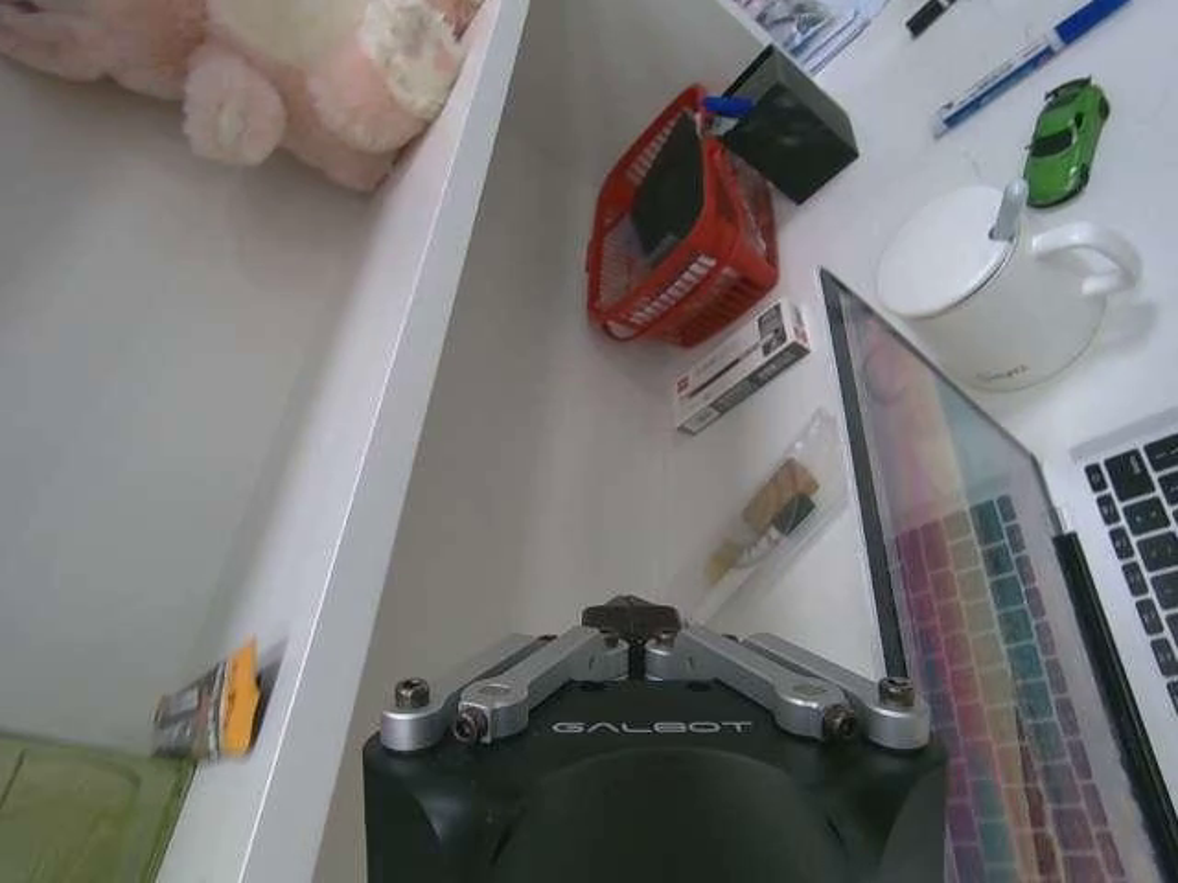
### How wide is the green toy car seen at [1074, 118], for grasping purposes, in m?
0.038 meters.

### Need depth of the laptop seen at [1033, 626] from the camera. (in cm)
29.2 centimeters.

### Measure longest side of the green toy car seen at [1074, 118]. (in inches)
3.4 inches.

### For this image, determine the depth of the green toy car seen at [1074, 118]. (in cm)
45.6 centimeters.

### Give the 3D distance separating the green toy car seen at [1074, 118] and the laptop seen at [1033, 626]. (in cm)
35.1 centimeters.

